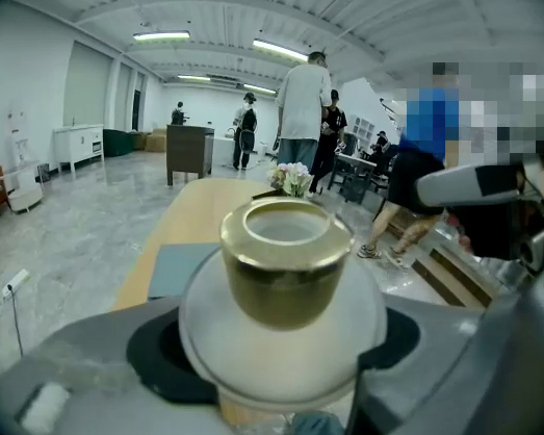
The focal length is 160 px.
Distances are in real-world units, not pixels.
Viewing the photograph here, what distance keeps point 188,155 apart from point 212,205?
1.428 m

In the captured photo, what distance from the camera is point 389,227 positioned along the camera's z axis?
5.788 ft

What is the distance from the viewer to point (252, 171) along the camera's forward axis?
10.338ft

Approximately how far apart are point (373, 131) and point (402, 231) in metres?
4.281

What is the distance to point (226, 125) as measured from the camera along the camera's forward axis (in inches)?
199.05

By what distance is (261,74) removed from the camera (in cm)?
368.5

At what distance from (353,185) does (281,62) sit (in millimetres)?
3199

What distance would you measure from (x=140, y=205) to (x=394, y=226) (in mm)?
2801

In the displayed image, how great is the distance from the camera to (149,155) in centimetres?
306.8

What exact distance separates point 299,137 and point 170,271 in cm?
150.1

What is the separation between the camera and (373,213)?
7.473 feet

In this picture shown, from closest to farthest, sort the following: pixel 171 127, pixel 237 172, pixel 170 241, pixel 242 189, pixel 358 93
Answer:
pixel 170 241
pixel 242 189
pixel 171 127
pixel 237 172
pixel 358 93

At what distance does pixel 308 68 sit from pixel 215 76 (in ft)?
15.001

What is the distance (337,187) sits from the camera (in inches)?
130.65

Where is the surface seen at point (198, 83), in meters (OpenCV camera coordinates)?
(-2.578, -4.579, 4.070)

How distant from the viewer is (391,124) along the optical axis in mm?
4162

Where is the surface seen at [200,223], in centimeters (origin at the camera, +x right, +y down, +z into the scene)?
(-22.4, 1.9, 46.8)

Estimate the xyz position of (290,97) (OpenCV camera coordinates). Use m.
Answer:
(0.183, -1.184, 1.298)

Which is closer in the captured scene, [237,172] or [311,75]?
[311,75]

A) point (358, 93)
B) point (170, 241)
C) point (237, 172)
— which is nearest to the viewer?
point (170, 241)

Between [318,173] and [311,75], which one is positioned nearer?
[311,75]

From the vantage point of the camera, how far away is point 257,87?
4165 millimetres
